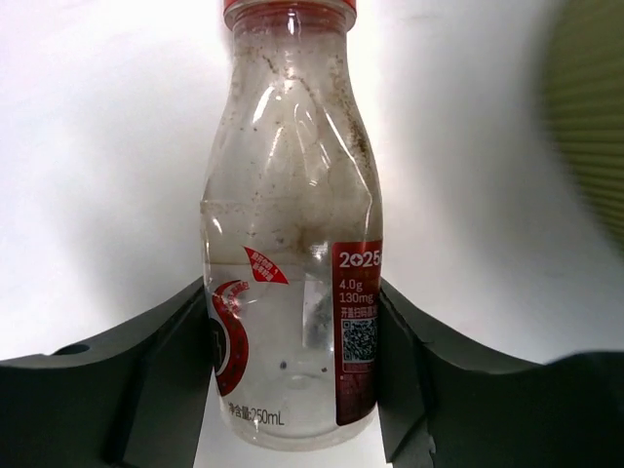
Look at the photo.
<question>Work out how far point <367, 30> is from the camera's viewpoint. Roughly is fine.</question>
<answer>Around 5 inches.</answer>
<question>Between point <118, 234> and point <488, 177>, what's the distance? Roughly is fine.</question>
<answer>Around 6 inches.</answer>
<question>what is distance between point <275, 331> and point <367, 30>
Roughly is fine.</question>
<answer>Around 4 inches.</answer>
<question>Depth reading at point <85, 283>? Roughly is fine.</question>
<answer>Around 6 inches.</answer>
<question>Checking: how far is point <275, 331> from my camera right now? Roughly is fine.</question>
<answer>Around 4 inches.</answer>
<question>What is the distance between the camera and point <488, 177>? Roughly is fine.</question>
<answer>Around 6 inches.</answer>
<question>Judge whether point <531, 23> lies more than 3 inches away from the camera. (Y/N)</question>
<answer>Y.</answer>
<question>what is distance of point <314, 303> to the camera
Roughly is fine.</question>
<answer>Around 4 inches.</answer>
